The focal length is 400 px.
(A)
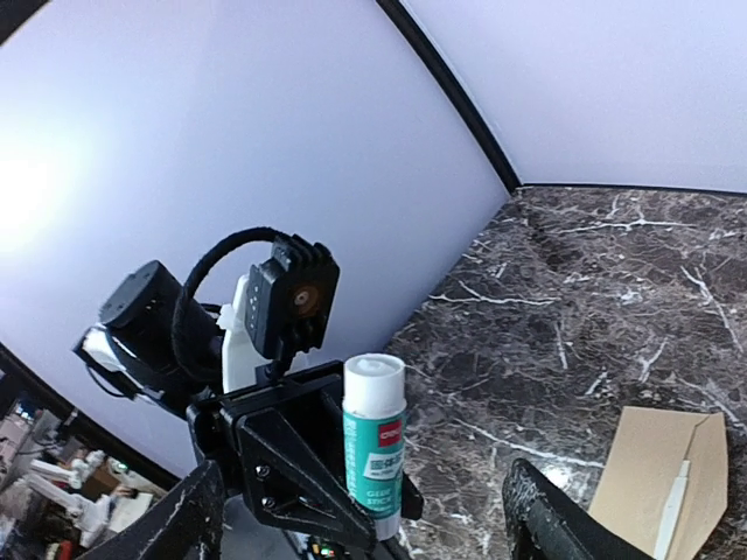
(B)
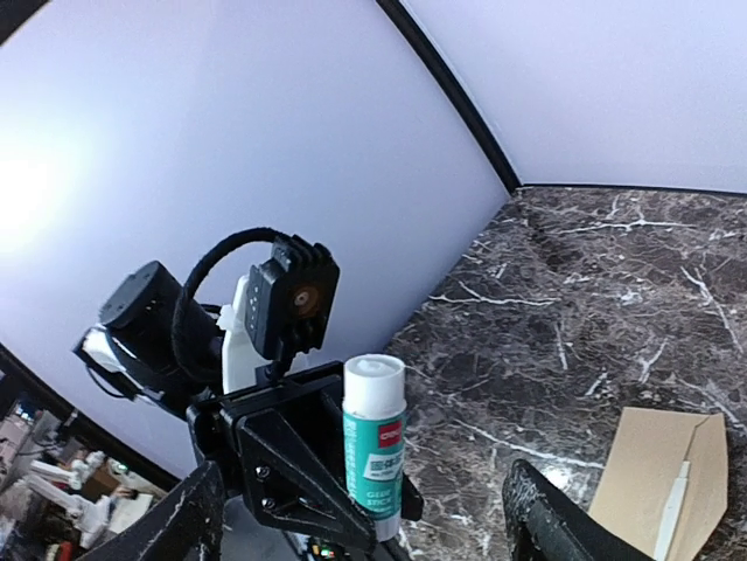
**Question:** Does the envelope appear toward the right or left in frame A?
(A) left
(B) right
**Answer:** B

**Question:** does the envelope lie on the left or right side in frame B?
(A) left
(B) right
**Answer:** B

